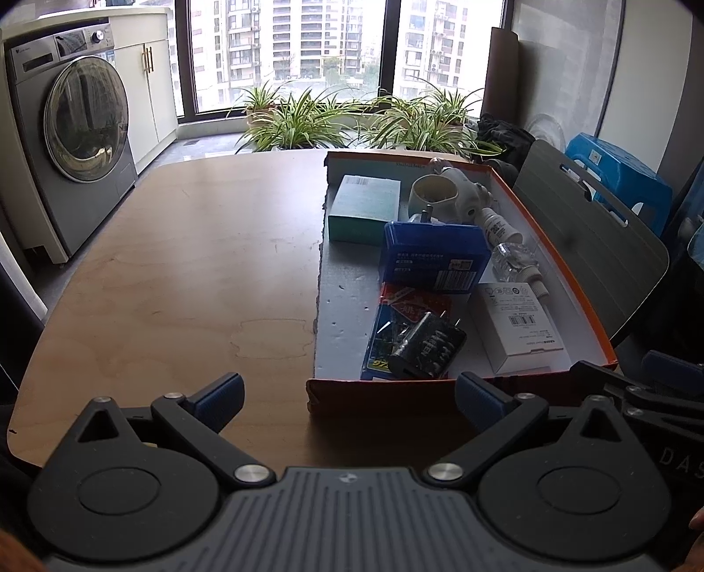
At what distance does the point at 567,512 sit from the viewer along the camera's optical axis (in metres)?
0.041

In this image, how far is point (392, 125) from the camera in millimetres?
1117

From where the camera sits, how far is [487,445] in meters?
0.068

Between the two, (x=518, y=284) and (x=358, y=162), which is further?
(x=358, y=162)

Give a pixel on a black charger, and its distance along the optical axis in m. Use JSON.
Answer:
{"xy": [429, 346], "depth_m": 0.190}

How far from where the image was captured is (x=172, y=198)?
15.67 inches

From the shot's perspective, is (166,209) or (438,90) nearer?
(166,209)

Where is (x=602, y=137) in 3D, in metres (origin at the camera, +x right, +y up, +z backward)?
(0.996, 0.644, -0.889)

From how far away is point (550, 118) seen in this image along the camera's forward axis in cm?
117.5

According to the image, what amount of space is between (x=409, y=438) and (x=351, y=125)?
1580mm

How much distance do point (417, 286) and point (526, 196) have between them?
0.810 m

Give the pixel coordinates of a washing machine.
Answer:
[75,132]

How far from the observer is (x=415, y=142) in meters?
1.120

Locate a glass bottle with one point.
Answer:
[513,260]

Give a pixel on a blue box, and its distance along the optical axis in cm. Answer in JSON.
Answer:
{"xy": [436, 260], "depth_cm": 24.4}

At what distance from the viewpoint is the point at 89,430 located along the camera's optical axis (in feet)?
0.214

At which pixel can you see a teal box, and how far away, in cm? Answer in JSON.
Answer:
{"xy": [365, 209], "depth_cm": 31.7}

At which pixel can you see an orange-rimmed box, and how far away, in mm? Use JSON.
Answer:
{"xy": [568, 282], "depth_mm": 245}

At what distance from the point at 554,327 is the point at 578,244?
0.586 m

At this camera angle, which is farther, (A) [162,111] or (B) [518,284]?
(A) [162,111]

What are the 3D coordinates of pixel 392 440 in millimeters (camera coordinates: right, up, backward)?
(26, -87, -190)

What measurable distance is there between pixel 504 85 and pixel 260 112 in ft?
4.175

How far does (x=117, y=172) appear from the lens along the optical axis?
102.4cm
